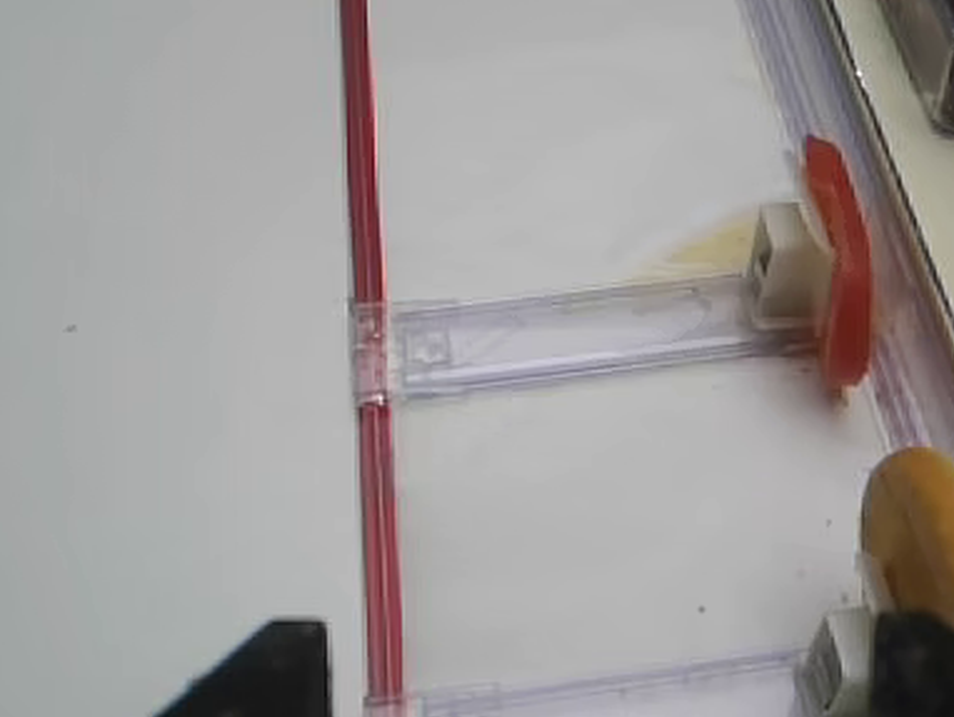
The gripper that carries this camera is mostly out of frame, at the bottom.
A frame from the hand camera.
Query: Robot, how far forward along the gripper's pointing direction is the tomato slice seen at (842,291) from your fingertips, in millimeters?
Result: around 240 mm
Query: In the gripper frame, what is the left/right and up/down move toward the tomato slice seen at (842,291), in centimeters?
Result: right 7.3 cm, down 2.4 cm
